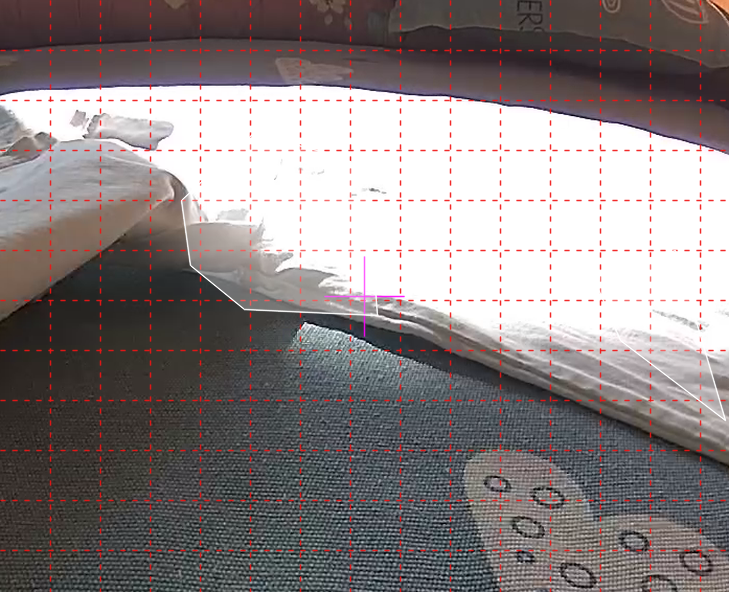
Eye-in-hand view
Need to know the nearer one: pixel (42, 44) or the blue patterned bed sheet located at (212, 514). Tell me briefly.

Looks like the blue patterned bed sheet located at (212, 514).

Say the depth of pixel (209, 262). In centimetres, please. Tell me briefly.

26.9 cm or so.

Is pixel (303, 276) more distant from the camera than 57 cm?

No.

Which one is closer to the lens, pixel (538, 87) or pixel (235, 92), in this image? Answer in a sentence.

Pixel (235, 92) is closest.

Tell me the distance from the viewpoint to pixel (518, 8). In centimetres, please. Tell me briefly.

Roughly 82.0 cm from the viewpoint.

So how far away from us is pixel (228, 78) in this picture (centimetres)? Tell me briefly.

Close to 64.3 cm.

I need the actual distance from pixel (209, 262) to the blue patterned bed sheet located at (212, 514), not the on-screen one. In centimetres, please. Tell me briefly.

11.5 cm or so.

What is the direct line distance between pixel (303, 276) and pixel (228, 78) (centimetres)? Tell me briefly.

Somewhere around 42.1 cm.

